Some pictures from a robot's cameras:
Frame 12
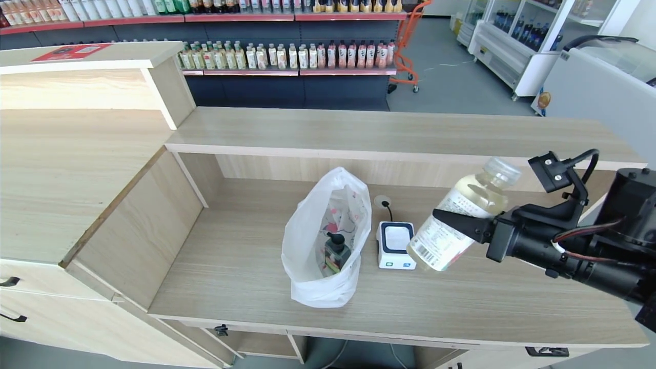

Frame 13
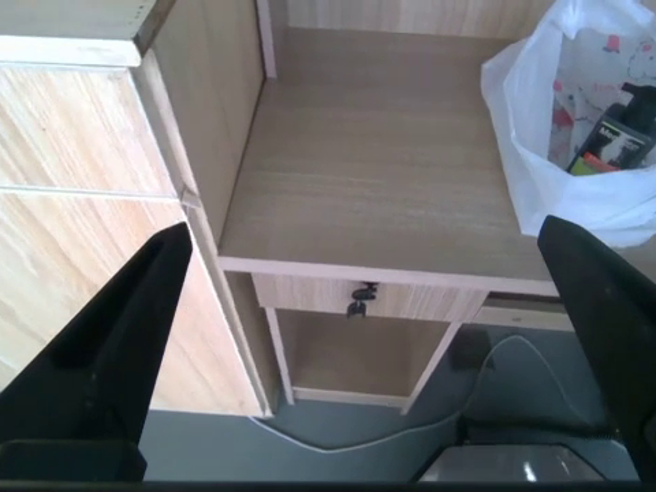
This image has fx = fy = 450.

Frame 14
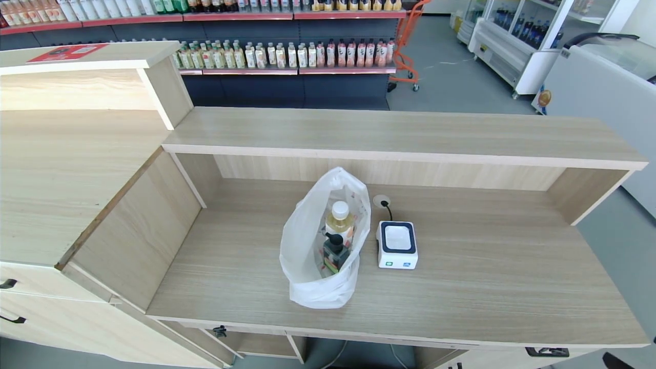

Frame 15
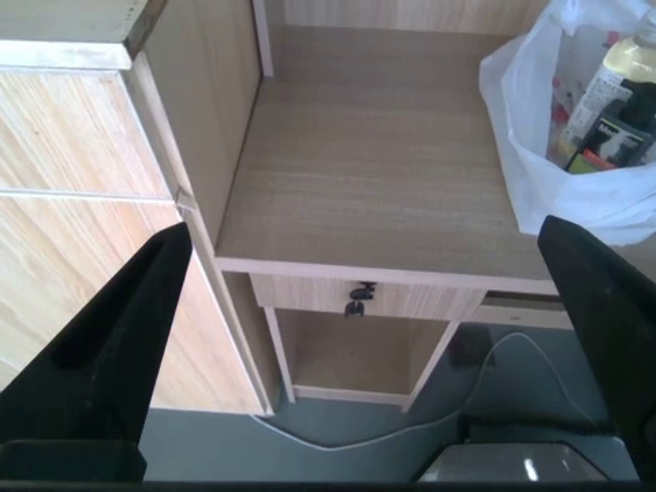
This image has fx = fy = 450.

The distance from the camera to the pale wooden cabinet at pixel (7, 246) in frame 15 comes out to 466 millimetres.
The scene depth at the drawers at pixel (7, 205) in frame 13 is 410 millimetres.
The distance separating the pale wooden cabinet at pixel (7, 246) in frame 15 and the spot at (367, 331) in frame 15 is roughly 755 millimetres.
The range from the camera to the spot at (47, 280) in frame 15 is 523 millimetres.
